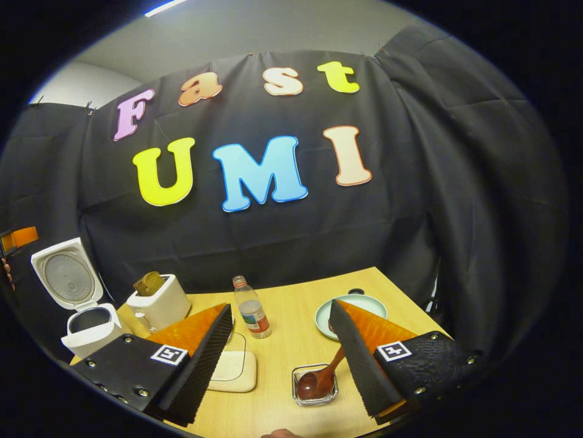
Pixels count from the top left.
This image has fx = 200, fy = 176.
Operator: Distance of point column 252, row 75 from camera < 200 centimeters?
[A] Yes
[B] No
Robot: A
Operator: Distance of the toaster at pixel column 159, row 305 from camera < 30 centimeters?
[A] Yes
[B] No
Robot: B
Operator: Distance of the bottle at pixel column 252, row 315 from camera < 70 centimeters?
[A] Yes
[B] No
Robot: A
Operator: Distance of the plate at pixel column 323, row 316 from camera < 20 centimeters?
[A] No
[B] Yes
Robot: A
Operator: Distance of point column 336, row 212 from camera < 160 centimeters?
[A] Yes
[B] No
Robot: A
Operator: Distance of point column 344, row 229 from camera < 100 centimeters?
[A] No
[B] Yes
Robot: B
